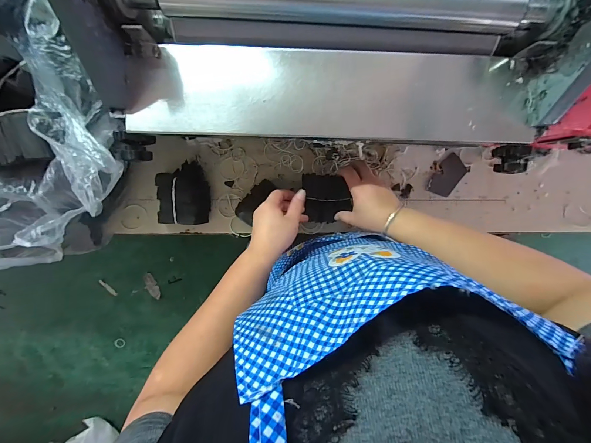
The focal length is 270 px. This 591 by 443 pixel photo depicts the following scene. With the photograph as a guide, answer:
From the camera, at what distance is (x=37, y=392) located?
123.8 cm

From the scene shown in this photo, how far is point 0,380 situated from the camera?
3.832ft

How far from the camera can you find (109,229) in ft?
1.650

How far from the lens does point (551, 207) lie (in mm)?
550

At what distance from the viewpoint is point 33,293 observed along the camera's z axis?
1.210 meters

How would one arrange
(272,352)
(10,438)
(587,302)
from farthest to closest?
(10,438), (587,302), (272,352)

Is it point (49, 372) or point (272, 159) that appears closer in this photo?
point (272, 159)

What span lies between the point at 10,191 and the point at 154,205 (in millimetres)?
210

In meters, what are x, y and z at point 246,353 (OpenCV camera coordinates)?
(-0.034, 0.094, 0.194)

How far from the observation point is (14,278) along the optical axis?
1.178 meters

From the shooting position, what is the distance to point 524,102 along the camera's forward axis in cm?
34.6

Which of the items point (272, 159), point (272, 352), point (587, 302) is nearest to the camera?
point (272, 352)

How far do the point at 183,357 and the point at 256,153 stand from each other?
357mm

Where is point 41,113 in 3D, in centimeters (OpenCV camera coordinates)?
(-28.8, -12.3, 31.0)

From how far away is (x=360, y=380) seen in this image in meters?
0.172

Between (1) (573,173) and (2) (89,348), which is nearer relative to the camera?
(1) (573,173)

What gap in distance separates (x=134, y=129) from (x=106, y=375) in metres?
1.442

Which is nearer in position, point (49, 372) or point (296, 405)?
point (296, 405)

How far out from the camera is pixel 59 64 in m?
0.297

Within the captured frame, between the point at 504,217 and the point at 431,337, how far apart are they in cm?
51.0

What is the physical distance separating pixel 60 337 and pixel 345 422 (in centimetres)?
159.8

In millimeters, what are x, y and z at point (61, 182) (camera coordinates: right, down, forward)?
(-287, -48, 336)

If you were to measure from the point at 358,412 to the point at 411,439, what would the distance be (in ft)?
0.096
